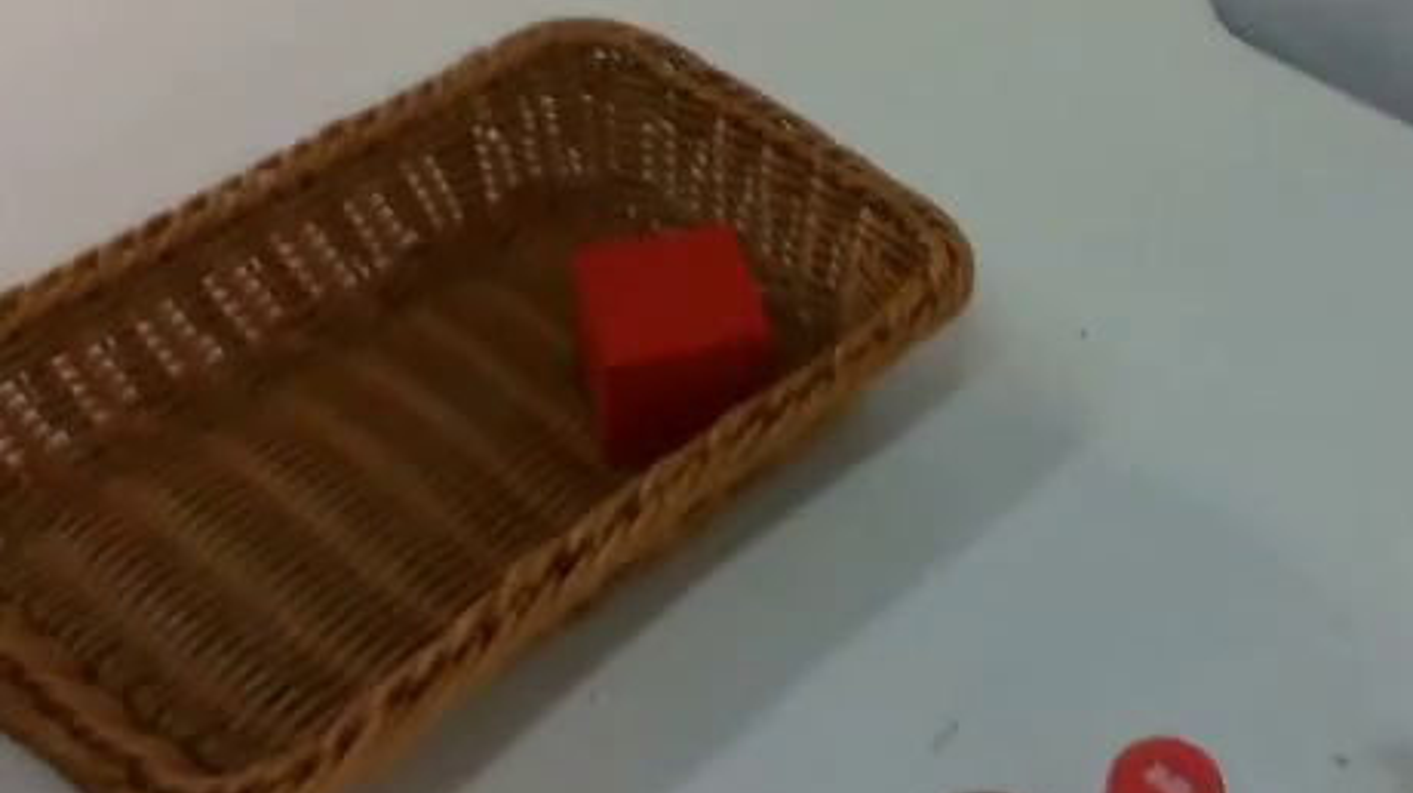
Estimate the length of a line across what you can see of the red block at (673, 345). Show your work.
Actual span ≈ 5.4 cm
Edges: (585, 360), (770, 329)
Span in pixels = √((770 - 585)² + (360 - 329)²) = 188 px
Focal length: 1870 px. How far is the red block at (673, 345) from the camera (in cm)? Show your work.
Depth = focal length · actual span / span in pixels = 1870 · 5.4 / 188 = 53.7 cm
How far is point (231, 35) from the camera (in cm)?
73.4
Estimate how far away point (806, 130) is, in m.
0.622
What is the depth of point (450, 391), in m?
0.595
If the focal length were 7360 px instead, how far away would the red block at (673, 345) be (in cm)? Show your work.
Depth = focal length · actual span / span in pixels = 7360 · 5.4 / 188 = 211.4 cm
